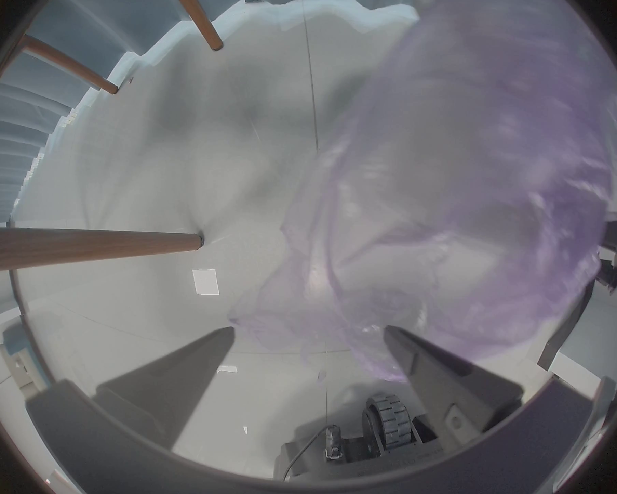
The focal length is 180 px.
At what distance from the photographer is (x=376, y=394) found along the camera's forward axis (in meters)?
0.32

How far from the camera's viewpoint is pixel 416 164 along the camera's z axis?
0.852 ft

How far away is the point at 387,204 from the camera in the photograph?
0.27 m

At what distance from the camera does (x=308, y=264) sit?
0.28 m

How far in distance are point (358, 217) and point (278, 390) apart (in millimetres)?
377

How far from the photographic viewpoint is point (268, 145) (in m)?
0.26

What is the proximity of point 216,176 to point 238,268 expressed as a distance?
15.8 centimetres

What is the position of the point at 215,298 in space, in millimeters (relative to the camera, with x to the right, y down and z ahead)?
(-164, 92, 286)

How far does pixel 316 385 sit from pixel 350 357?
98mm

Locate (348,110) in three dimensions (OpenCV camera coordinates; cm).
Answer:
(6.8, -22.7, 24.7)

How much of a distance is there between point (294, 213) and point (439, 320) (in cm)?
34.7

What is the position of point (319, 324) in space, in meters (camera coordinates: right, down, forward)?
(0.019, 0.133, 0.292)

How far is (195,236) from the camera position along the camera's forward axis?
253mm

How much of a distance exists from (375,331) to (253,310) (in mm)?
218

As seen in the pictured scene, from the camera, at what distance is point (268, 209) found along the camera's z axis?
269mm

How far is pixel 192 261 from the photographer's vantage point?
0.913 feet

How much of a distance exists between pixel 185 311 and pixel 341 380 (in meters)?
0.34

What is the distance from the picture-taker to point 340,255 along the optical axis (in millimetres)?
280
